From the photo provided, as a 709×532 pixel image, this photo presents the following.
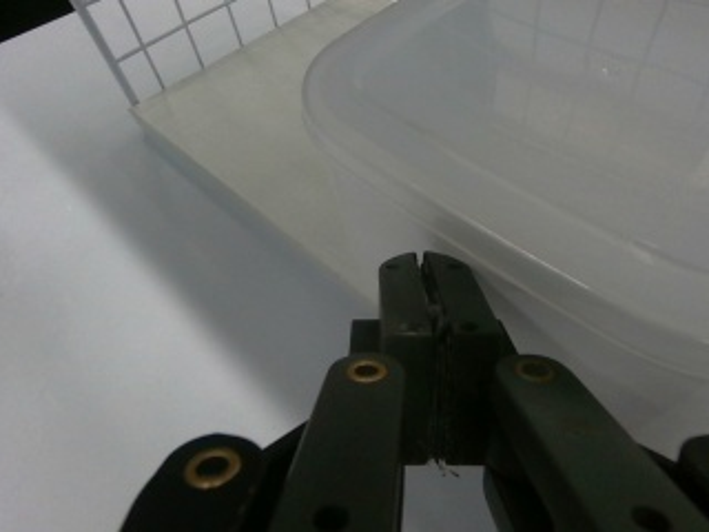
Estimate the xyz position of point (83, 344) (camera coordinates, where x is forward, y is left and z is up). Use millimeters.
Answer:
(181, 99, -29)

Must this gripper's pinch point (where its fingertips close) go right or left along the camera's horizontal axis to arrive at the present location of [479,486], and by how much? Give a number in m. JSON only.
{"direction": "right", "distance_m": 0.021}

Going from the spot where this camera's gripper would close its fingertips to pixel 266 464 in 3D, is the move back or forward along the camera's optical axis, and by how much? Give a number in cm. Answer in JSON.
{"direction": "back", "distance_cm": 5.3}

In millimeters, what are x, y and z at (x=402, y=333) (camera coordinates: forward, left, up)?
(78, -8, -11)

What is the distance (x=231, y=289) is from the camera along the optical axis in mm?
187

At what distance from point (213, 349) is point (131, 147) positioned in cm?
13.2

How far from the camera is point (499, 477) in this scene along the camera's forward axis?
7.1cm

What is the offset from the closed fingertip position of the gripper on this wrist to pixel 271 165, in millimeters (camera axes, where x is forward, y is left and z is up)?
(90, 49, 48)

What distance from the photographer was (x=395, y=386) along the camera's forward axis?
68 mm

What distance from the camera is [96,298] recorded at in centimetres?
19.3

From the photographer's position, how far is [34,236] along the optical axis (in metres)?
0.22

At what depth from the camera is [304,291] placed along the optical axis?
181mm

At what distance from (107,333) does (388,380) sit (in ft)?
0.49

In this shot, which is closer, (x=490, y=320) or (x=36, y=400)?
(x=490, y=320)

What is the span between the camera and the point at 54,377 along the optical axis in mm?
174

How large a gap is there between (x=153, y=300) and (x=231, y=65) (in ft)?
0.45

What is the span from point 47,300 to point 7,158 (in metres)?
0.11

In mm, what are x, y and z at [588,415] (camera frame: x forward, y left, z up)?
(59, -30, -19)

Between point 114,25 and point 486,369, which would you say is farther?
point 114,25

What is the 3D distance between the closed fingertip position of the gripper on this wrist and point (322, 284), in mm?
75

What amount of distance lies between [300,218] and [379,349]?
10.5 cm

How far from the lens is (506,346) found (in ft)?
0.26

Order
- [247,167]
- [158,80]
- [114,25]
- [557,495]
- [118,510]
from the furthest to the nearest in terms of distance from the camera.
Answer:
[114,25]
[158,80]
[247,167]
[118,510]
[557,495]

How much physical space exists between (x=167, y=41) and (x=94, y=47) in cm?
5.4

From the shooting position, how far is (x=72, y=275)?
20.2cm

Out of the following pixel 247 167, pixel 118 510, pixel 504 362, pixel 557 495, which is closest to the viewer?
pixel 557 495
